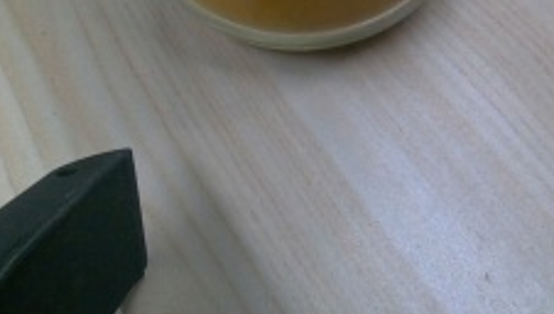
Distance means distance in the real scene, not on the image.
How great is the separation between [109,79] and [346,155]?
72mm

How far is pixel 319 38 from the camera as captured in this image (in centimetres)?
14.5

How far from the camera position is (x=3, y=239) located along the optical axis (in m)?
0.070

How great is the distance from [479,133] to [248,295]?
72mm

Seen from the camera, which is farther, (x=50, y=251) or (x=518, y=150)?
(x=518, y=150)

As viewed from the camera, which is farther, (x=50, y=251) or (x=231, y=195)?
(x=231, y=195)

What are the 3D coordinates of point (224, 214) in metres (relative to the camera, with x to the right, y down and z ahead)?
(-0.012, 0.014, 0.136)

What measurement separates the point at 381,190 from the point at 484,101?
39 mm

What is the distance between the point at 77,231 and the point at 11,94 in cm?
9.7

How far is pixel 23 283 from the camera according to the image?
0.068 metres

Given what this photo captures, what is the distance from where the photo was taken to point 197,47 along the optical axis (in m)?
0.160

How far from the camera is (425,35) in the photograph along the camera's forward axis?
0.500ft

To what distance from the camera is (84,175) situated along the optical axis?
0.085m

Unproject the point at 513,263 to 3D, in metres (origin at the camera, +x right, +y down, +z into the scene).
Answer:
(0.056, 0.025, 0.121)

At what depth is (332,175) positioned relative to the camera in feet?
0.449

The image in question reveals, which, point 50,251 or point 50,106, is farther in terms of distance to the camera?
point 50,106

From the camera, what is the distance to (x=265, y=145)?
143mm

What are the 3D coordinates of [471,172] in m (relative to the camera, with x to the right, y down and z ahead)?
(0.050, 0.004, 0.132)

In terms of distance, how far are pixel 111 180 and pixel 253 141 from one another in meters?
0.061

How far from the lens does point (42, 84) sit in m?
0.160

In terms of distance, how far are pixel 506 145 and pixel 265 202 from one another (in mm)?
64
